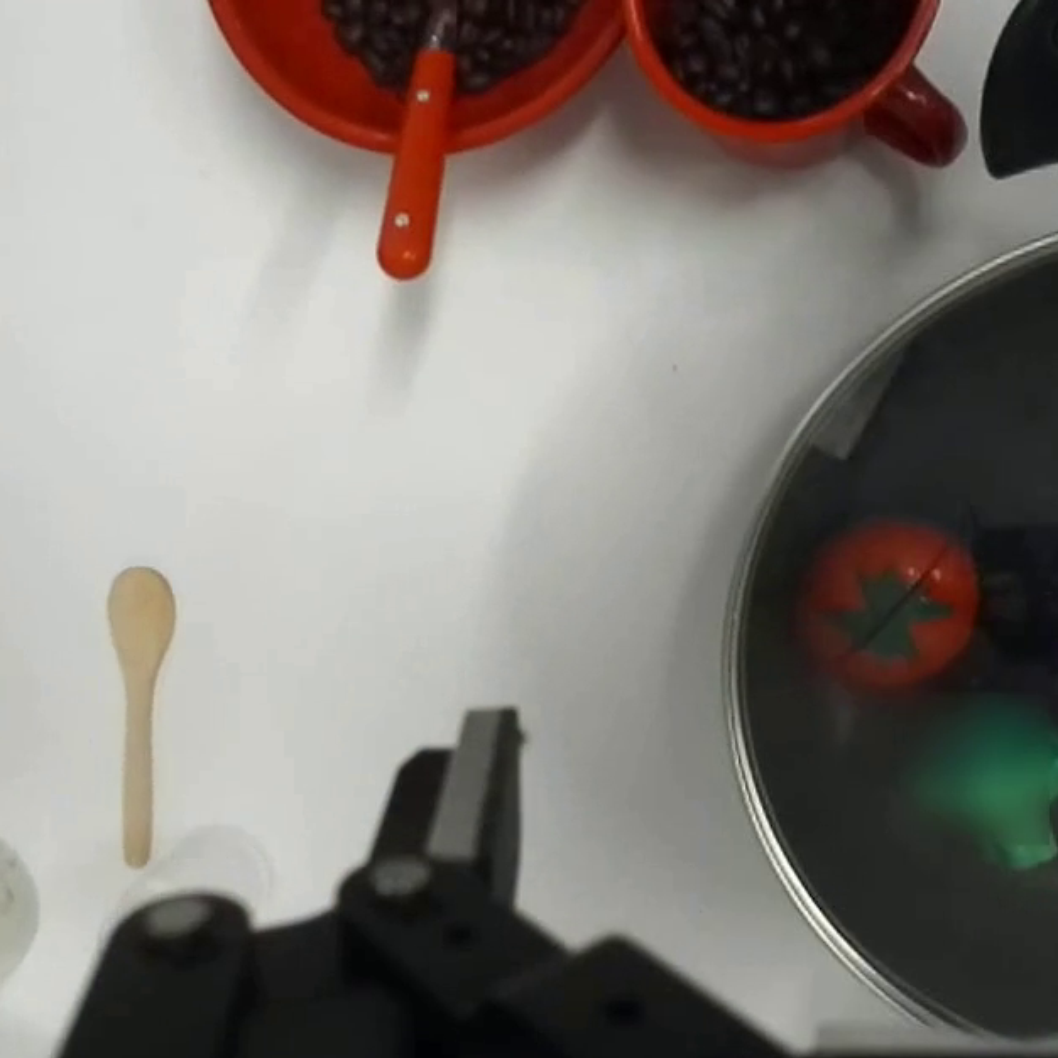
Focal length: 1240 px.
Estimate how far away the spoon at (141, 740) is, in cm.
54.1
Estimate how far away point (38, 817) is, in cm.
54.4
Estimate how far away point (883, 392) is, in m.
0.35
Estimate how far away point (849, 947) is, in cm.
36.8
